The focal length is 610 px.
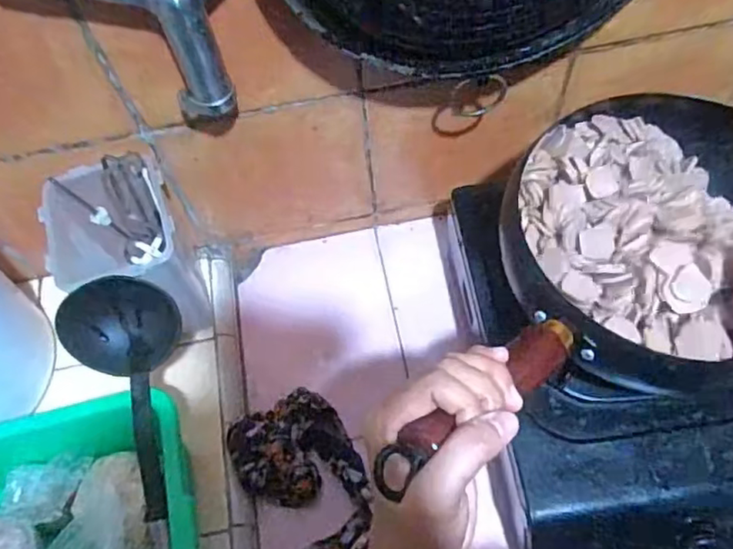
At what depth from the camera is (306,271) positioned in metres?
0.749

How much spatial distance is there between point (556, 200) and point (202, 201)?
36.9 centimetres

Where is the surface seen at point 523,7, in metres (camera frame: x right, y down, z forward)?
(0.118, -0.201, 0.459)

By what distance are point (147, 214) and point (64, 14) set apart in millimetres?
200

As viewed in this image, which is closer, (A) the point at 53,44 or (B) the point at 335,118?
(A) the point at 53,44

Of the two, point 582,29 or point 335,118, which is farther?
point 335,118

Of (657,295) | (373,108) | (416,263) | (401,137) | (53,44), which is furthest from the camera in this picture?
(416,263)

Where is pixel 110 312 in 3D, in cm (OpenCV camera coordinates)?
(-21.6, 3.2, 51.6)

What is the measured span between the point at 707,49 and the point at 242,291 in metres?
0.555

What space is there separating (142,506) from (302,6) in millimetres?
406

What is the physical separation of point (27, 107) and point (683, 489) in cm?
63.6

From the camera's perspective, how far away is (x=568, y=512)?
19.26 inches

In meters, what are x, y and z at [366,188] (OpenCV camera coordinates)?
(0.000, -0.097, 0.693)

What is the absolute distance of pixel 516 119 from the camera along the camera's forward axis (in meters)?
0.664

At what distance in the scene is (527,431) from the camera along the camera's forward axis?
51.1cm

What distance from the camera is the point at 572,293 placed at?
1.482 ft

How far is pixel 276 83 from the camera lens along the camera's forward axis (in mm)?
537

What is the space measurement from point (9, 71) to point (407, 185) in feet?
1.328

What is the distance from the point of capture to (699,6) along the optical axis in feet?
1.808

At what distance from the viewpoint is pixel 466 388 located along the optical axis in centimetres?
31.9

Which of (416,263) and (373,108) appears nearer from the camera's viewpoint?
(373,108)

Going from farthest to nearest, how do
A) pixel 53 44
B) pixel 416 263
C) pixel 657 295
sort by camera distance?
pixel 416 263
pixel 53 44
pixel 657 295

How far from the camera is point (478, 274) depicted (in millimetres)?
617
